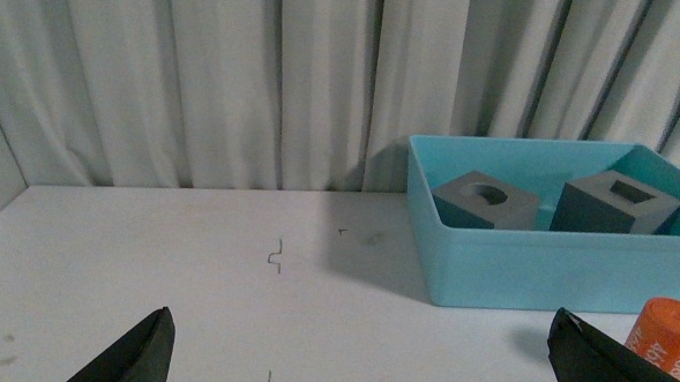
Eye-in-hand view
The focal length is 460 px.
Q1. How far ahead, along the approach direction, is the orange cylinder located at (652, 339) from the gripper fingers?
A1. ~18.4 centimetres

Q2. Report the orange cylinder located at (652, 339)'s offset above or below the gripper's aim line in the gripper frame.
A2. Down: 19.3 centimetres

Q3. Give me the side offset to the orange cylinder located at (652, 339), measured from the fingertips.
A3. Right: 26.0 centimetres

